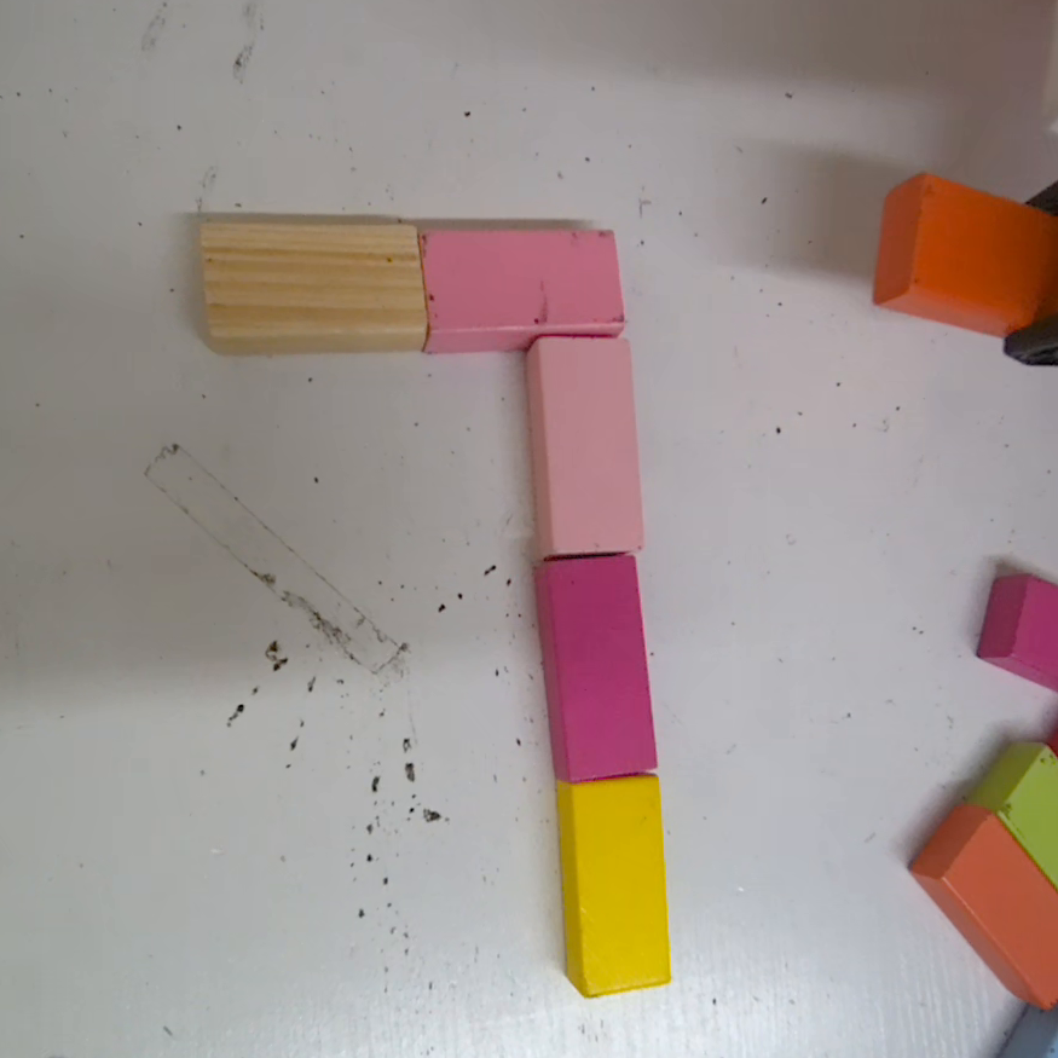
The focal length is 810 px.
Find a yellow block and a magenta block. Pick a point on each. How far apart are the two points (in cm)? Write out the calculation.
Yellow block: at (612, 882), depth ≈ 23.6 cm
Magenta block: at (595, 668), depth ≈ 23.8 cm
Difference in the image plane ≈ 5.8 cm
Depth difference = 23.8 − 23.6 = 0.2 cm
Straight-line distance = √(difference in the image plane² + depth difference²) = √(5.8² + 0.2²) = 5.8 cm
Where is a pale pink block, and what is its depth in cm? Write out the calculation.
Position in the image: (584, 446)
Edges: (577, 337), (590, 555)
Size in pixels = √((590 − 577)² + (555 − 337)²) = 218 px
Physical size ≈ 6.1 cm
Distance from the camera = focal length × physical size / size in pixels = 810 × 6.1 / 218 = 22.7 cm
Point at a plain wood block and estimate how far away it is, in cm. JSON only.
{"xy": [312, 289], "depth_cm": 22.4}
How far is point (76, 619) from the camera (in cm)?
21.9
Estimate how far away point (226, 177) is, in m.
0.234
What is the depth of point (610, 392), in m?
0.242
